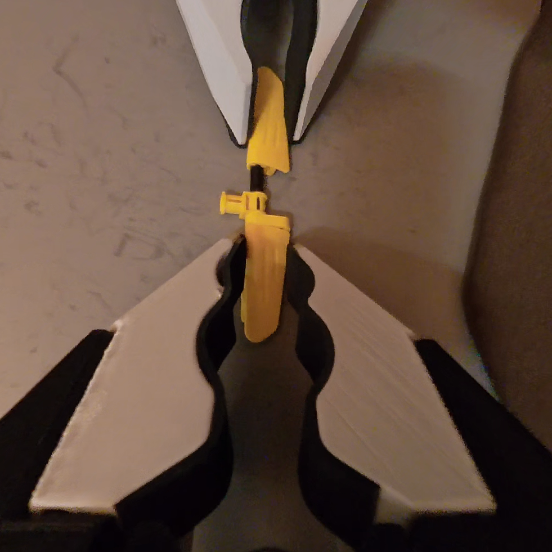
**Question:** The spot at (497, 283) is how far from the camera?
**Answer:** I'd say 155 millimeters.

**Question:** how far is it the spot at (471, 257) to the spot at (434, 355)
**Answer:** It comes to 97 millimeters.

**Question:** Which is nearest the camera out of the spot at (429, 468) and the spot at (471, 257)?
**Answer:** The spot at (429, 468) is in front.

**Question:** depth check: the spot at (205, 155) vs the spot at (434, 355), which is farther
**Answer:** The spot at (205, 155), by depth.

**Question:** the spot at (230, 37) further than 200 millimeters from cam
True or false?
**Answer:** false

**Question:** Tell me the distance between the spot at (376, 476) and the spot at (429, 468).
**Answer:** It's about 8 millimeters.

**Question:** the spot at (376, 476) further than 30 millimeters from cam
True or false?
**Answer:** true

